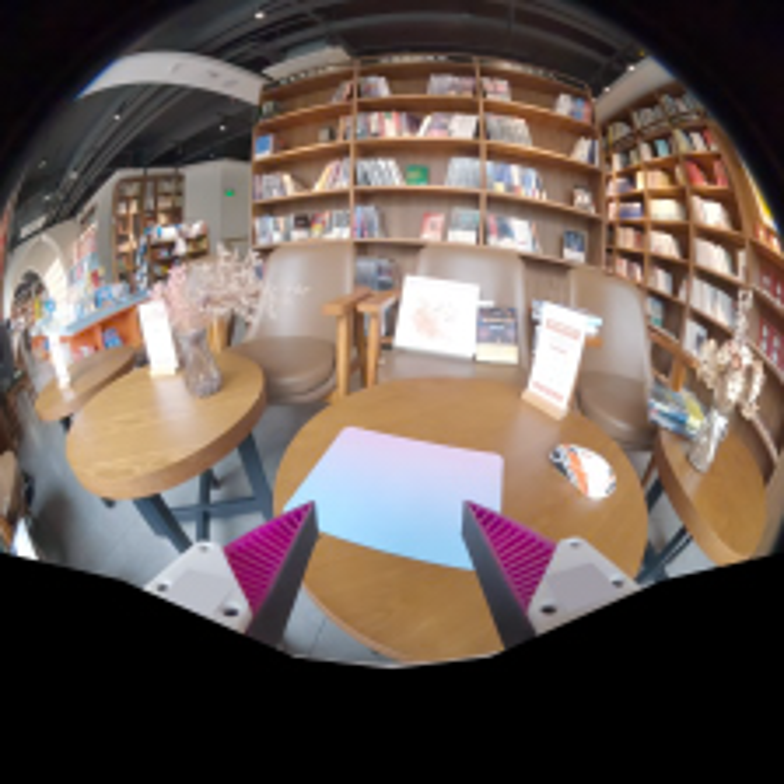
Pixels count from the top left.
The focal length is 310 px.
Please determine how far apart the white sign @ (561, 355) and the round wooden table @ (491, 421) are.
193 millimetres
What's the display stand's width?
270 millimetres
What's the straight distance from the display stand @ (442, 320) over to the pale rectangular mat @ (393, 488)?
817 millimetres
